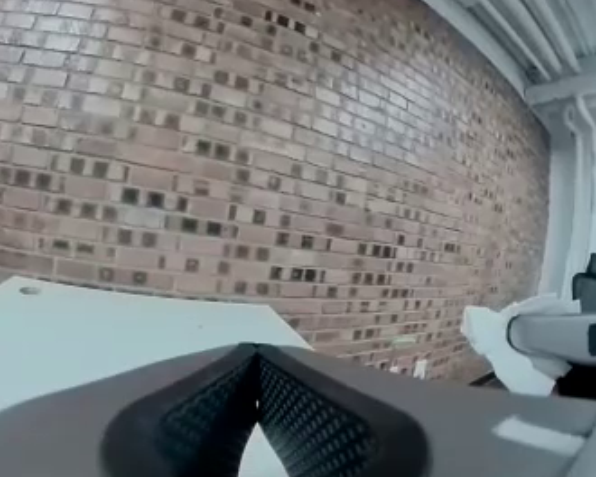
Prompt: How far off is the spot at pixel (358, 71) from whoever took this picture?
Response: 39.7 inches

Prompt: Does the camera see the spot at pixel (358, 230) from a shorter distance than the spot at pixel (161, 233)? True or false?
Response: false

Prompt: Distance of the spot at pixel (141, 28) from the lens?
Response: 23.9 inches

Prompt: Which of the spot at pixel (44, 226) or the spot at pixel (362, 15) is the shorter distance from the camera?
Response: the spot at pixel (44, 226)

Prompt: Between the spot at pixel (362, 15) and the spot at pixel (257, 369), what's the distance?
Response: 55.5 inches

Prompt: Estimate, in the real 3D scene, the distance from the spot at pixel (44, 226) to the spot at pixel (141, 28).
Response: 26.8 inches

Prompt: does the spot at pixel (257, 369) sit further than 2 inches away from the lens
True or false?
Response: true

